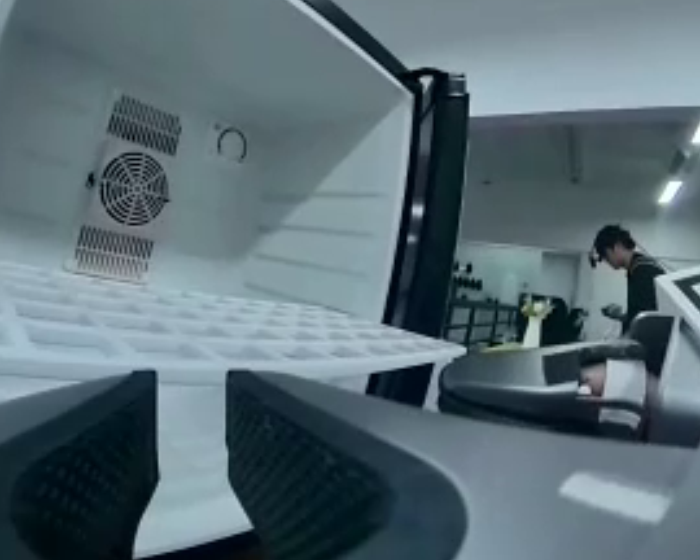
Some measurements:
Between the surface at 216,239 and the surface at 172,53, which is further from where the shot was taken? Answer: Looks like the surface at 216,239.
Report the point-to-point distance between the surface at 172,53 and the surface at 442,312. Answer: It's about 34.7 cm.
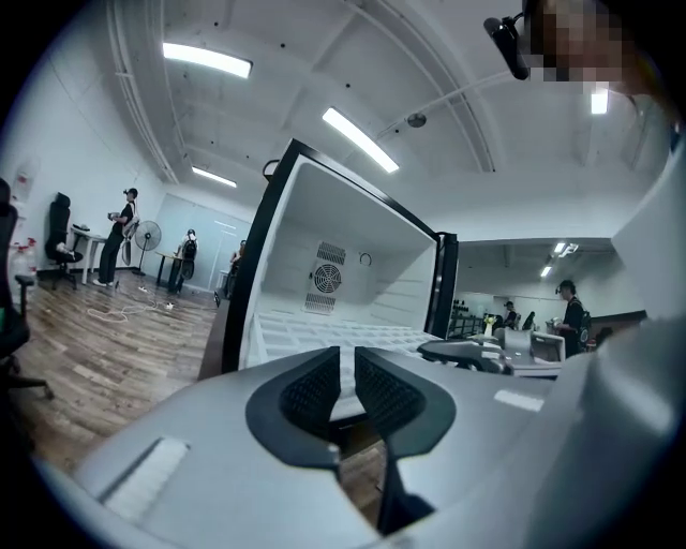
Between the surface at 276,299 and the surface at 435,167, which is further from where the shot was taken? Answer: Looks like the surface at 435,167.
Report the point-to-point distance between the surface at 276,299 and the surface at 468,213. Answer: It's about 296.1 cm.
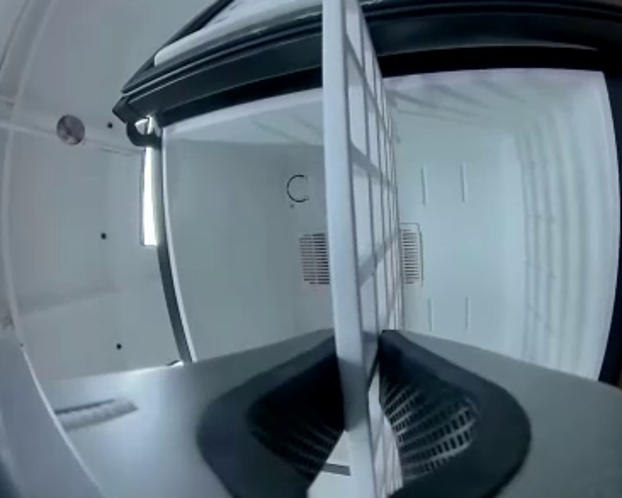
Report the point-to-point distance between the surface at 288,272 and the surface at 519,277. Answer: It's about 36.7 cm.
